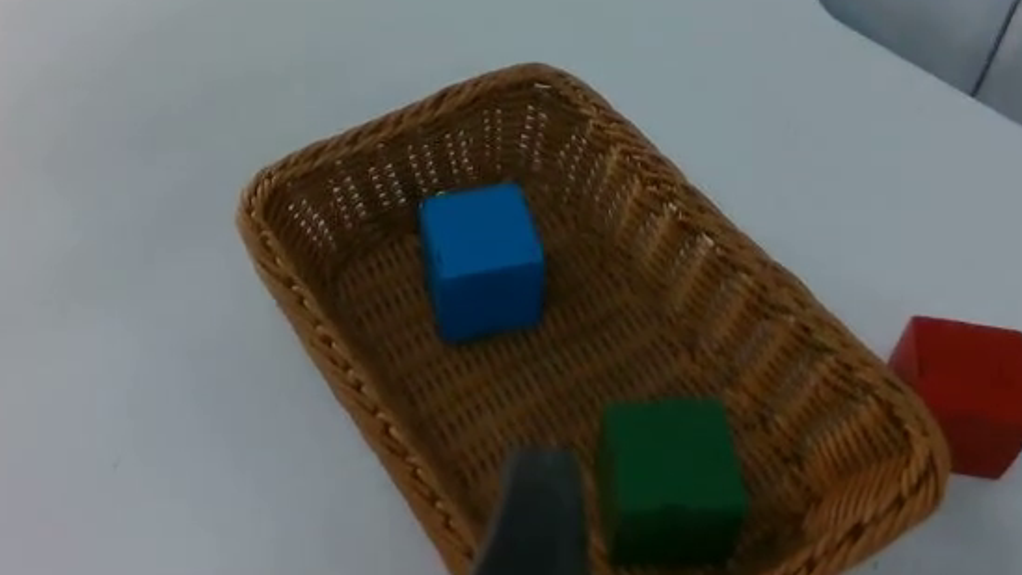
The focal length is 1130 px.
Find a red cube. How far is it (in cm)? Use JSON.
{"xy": [968, 371], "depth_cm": 48.7}
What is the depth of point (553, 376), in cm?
53.0
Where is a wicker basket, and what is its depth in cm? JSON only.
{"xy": [667, 302], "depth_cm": 54.8}
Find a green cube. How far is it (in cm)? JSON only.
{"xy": [667, 464], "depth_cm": 44.0}
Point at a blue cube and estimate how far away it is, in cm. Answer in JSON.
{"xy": [484, 263], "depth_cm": 50.8}
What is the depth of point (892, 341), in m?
0.556
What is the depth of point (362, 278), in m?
0.567
